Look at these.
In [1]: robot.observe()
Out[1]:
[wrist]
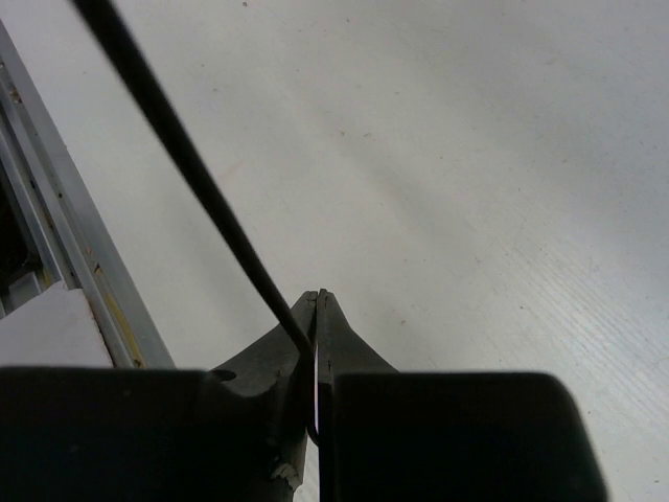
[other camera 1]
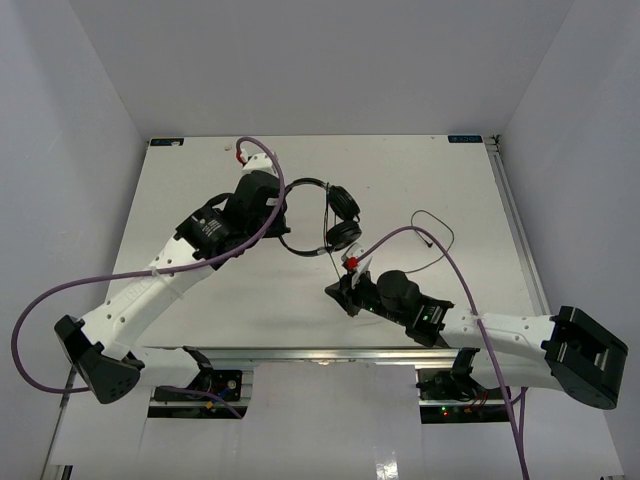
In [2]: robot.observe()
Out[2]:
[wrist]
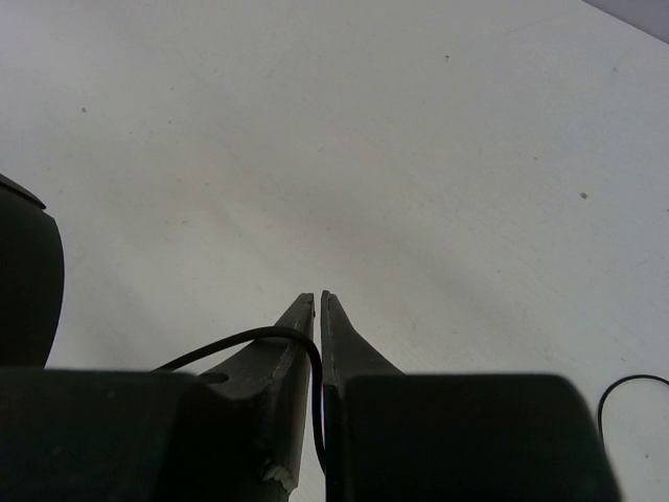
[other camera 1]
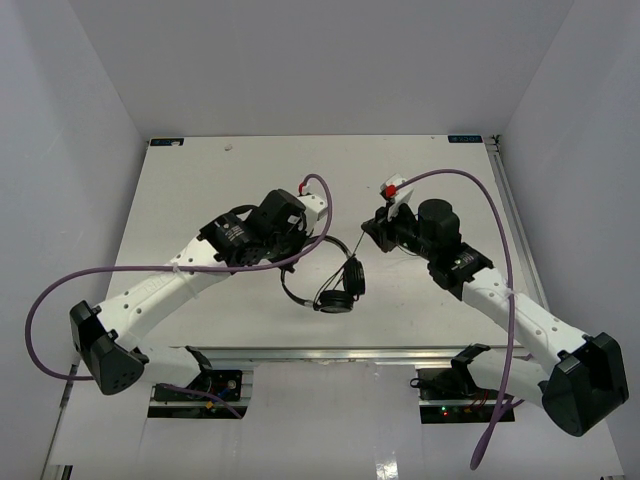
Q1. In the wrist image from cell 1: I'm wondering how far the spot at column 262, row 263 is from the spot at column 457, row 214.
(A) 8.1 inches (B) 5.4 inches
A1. (B) 5.4 inches

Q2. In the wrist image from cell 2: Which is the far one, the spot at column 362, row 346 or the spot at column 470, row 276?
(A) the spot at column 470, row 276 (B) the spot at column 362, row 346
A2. (A) the spot at column 470, row 276

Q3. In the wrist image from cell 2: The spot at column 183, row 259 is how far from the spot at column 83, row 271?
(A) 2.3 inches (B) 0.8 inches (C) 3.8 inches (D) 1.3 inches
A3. (C) 3.8 inches

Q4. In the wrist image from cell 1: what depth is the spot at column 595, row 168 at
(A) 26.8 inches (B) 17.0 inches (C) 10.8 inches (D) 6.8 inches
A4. (C) 10.8 inches

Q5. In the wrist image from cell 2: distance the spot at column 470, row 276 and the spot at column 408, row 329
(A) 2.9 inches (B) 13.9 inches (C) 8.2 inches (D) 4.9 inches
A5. (A) 2.9 inches

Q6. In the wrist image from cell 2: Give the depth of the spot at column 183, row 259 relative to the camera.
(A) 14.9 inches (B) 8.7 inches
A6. (A) 14.9 inches

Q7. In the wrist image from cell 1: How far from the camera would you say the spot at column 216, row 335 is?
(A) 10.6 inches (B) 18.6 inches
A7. (A) 10.6 inches

